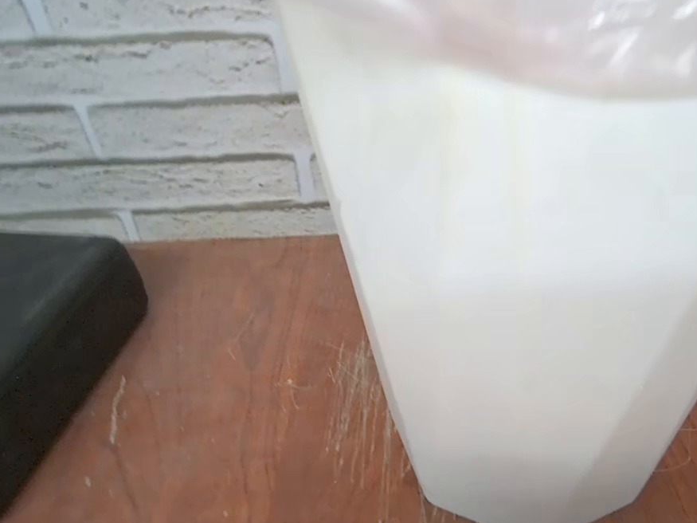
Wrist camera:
Along the camera's viewing axis, the spot at pixel x=635, y=391 is 17.3 centimetres out.
Of the spot at pixel x=622, y=427 and the spot at pixel x=432, y=508, the one farther from the camera is the spot at pixel x=432, y=508.
From the viewpoint of this photo, the spot at pixel x=9, y=257 is 41.8 centimetres away.
Looking through the camera, the spot at pixel x=226, y=466 is about 33.4 centimetres away.
The spot at pixel x=561, y=150 appears at a camera distance of 11.9 centimetres.
The distance separating the spot at pixel x=561, y=150 and the spot at pixel x=622, y=427 is roughly 12.6 centimetres.
The spot at pixel x=60, y=36 lies at roughly 46.4 centimetres from the camera.
